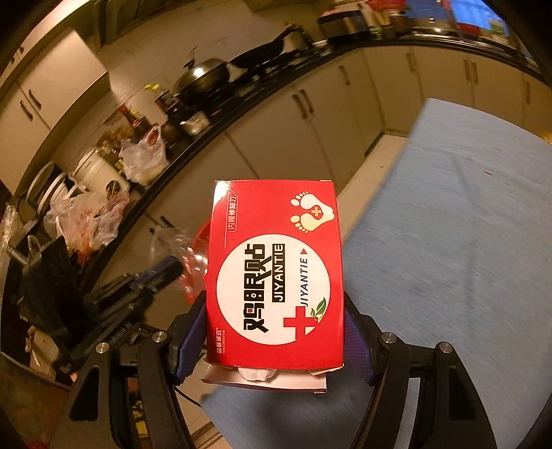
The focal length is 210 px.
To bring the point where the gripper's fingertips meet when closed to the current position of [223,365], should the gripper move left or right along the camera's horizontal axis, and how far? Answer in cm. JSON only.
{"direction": "left", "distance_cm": 2.7}

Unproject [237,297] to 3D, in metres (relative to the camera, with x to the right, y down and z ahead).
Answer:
(-0.018, 0.030, 0.104)

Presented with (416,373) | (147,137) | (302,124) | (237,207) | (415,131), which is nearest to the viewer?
(416,373)

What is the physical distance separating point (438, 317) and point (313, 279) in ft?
0.469

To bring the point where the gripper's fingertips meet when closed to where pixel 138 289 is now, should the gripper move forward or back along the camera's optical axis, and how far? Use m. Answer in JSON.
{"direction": "forward", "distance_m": 0.031}

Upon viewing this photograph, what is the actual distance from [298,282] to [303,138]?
94.9 cm

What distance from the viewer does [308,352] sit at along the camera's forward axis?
9.5cm

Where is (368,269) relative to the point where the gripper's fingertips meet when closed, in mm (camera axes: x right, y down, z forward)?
(98, -4, 71)

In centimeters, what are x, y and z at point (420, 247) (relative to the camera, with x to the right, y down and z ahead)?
(15.6, 1.0, 18.3)

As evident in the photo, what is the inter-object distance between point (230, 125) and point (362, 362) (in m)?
0.775

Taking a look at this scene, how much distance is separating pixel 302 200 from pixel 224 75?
0.979 m

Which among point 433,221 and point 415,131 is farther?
point 415,131

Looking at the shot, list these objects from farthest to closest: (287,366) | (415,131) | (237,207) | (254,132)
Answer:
(254,132) → (415,131) → (237,207) → (287,366)

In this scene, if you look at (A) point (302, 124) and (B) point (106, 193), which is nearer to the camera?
(B) point (106, 193)

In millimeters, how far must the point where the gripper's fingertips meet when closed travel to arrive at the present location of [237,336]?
39

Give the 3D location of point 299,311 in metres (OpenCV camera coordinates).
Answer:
(0.014, 0.036, 0.101)

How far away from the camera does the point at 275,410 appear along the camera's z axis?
15.5 cm

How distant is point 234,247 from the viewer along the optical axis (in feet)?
0.364

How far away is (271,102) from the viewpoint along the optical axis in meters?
0.725

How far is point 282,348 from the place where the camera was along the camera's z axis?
96mm

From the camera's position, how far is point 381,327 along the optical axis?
16.3 centimetres

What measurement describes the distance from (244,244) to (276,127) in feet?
2.703

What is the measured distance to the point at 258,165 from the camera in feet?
2.679

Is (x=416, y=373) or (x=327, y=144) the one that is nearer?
(x=416, y=373)

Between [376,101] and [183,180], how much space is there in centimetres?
141.9

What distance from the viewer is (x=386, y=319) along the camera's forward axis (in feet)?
0.539

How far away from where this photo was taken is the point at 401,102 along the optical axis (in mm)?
1027
